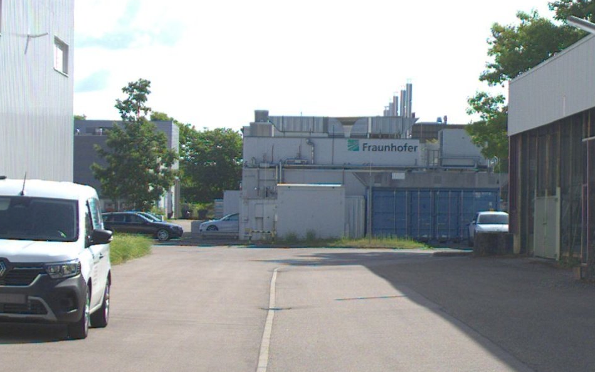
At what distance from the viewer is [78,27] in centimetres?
6567

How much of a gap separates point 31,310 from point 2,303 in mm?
370

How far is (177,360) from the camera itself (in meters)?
21.6

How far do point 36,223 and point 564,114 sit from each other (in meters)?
36.2

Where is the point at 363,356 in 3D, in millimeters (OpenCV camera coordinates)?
(688, 1756, 22277)

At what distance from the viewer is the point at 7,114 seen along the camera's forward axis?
5059cm

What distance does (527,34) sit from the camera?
263 ft

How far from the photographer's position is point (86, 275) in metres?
23.9

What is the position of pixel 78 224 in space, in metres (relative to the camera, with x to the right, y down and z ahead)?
(-2.67, 0.46, 26.13)

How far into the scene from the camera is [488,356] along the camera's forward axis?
21.8 m

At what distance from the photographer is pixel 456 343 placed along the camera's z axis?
24194 millimetres

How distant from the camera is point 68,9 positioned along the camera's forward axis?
63295 millimetres

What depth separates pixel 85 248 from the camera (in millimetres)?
24202

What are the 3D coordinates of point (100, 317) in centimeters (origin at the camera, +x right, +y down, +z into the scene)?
(-223, 147, 2424)
